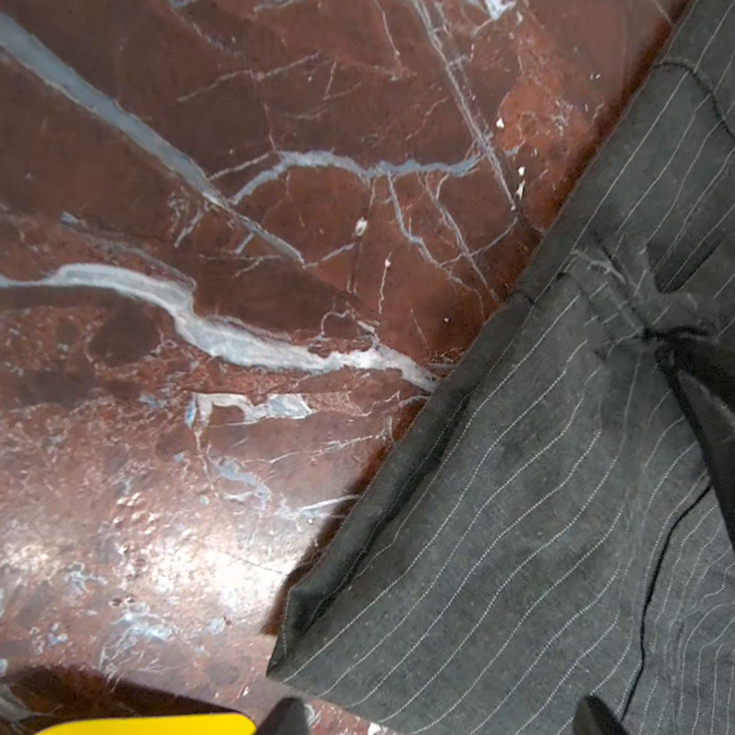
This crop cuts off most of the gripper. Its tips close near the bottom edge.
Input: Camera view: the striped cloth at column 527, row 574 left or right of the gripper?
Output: Right, no doubt.
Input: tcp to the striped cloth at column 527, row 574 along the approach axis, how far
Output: That'd be 8.5 cm.
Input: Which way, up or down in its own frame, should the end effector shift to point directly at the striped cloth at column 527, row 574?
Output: You'd move down.
